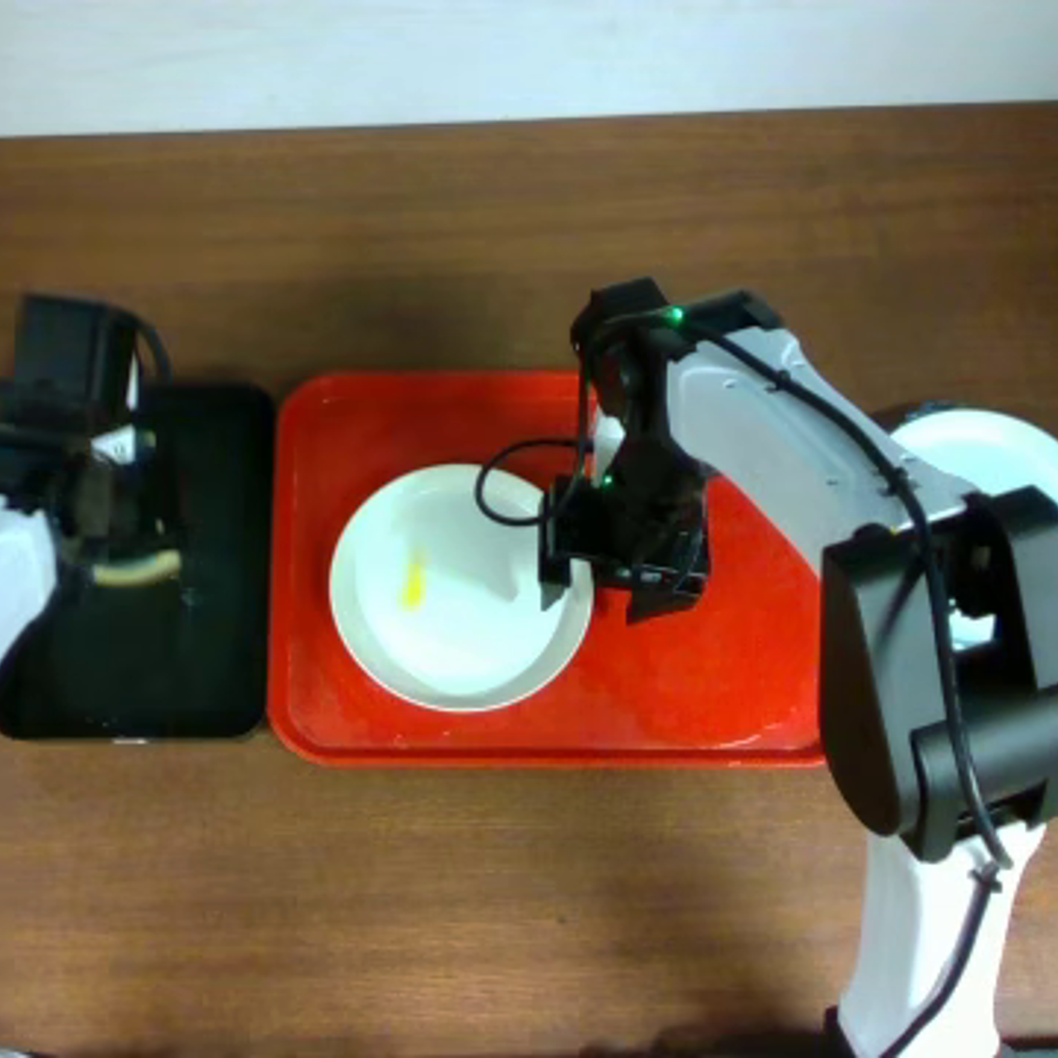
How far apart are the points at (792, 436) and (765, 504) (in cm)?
4.3
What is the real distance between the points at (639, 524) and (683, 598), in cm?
7.1
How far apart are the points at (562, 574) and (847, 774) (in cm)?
30.3
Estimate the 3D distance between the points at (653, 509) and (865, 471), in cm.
23.5
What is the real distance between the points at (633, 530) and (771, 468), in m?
0.201
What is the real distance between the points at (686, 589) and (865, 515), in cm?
31.1
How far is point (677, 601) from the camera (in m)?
0.845
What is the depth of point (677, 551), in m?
0.838
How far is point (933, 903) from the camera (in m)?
0.576
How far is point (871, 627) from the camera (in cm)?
50.9
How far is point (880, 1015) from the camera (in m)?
0.656
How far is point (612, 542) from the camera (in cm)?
82.2
